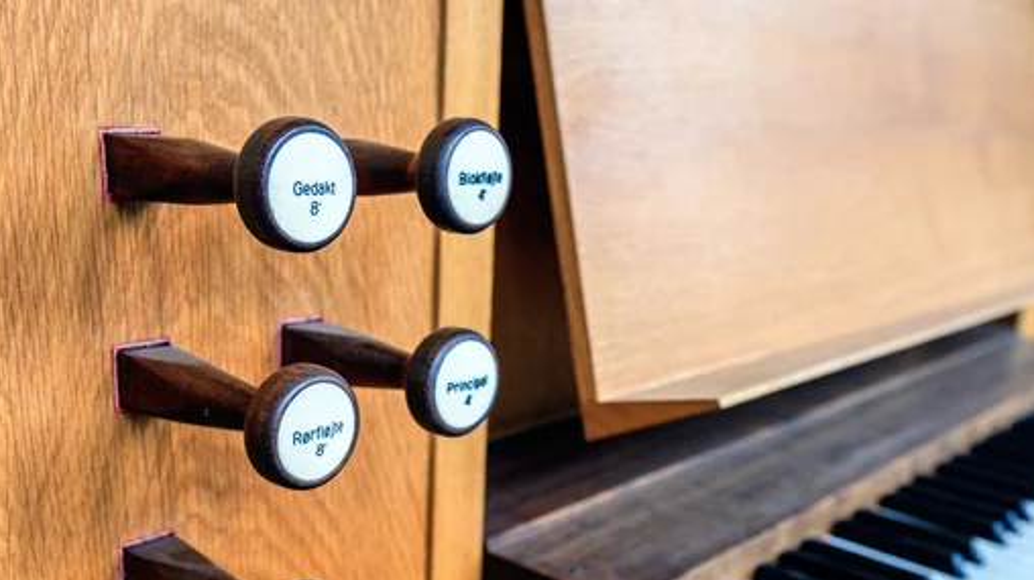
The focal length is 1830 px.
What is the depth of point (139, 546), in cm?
57.6
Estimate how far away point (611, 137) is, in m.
0.714
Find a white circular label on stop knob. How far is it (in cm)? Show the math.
Position in the image: (310, 188)
Endpoints: (310, 131), (312, 243)
Apparent span = √((312 − 310)² + (243 − 131)²) = 112 px
Actual span ≈ 3.1 cm
Distance = focal length × actual span ÷ apparent span = 1830 × 3.1 ÷ 112 = 50.7 cm
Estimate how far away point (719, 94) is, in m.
0.782
